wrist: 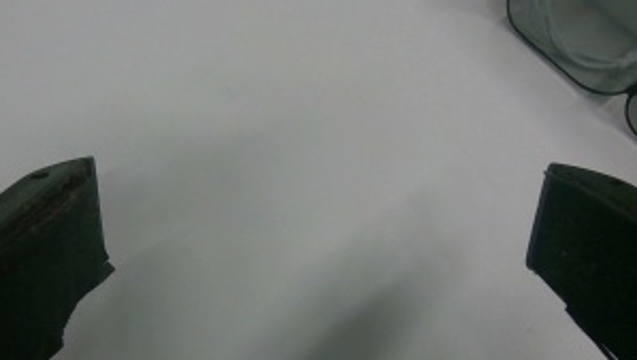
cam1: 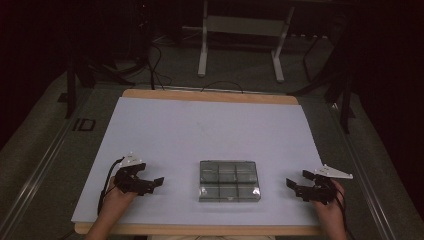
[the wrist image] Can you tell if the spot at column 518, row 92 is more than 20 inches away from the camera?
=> no
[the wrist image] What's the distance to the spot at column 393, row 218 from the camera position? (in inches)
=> 5.4
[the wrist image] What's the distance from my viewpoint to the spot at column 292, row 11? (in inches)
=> 6.7
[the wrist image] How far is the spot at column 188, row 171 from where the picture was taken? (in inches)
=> 4.9
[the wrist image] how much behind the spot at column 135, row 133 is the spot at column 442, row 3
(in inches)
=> 2.8
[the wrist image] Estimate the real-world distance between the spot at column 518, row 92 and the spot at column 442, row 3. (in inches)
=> 2.0
